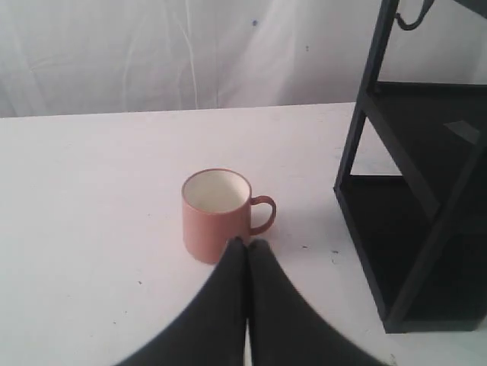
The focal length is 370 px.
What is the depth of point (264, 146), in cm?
67.2
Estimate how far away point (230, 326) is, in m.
0.071
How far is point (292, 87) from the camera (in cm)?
84.6
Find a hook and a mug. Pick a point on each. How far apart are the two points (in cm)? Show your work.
Hook: at (409, 26), depth ≈ 35.4 cm
Mug: at (217, 213), depth ≈ 40.1 cm
Gap across the image ≈ 25.8 cm
Depth gap = 40.1 - 35.4 = 4.7 cm
Straight-line distance = √(gap across the image² + depth gap²) = √(25.8² + 4.7²) = 26.2 cm
